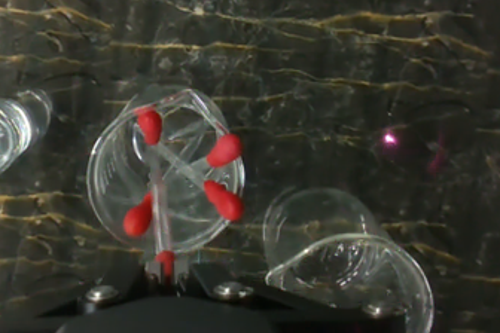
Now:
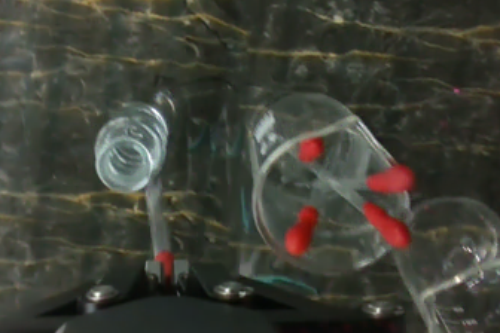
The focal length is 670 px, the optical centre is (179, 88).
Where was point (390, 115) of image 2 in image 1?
[255, 107]
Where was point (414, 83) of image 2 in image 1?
[276, 75]
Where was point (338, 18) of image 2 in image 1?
[199, 10]
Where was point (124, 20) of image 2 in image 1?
out of view
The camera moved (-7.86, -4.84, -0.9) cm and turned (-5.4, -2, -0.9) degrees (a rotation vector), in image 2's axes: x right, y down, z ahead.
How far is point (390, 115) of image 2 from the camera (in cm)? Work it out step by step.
Same point in image 1: (255, 107)
Lens distortion: small
Corrected for the turn = (255, 107) rotated by (5.4, 2, 0.9) degrees = (279, 45)
Parallax in x = 279 - 390 = -111 px
Pixels from centre = 279 - 179 = 100 px
Depth = (focal length * move right - pixels from centre * move ahead) / parallax = (670 * (-7.86) - 100 * (-0.9)) / (-111) = (-5266.2 - (-90)) / (-111) = -5176.2 / (-111) = 46.6 cm
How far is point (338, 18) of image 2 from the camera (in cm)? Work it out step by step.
Same point in image 1: (199, 10)
Lens distortion: small
Corrected for the turn = (199, 10) rotated by (5.4, 2, 0.9) degrees = (225, -55)
Parallax in x = 225 - 338 = -113 px
Pixels from centre = 225 - 179 = 46 px
Depth = (focal length * move right - pixels from centre * move ahead) / parallax = (670 * (-7.86) - 46 * (-0.9)) / (-113) = (-5266.2 - (-41.4)) / (-113) = -5224.8 / (-113) = 46.2 cm
